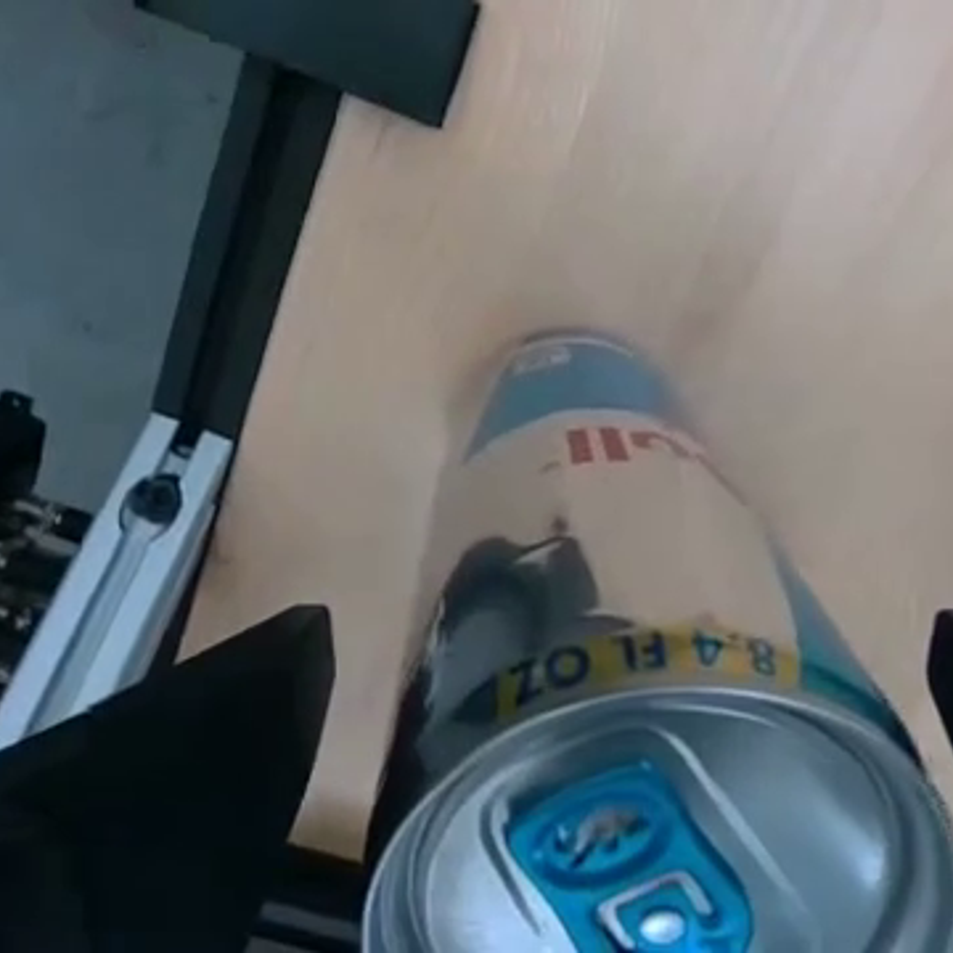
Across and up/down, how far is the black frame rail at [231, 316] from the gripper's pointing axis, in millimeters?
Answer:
left by 78 millimeters, up by 25 millimeters
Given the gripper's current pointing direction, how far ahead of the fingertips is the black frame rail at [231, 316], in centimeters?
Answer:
8.6 centimeters
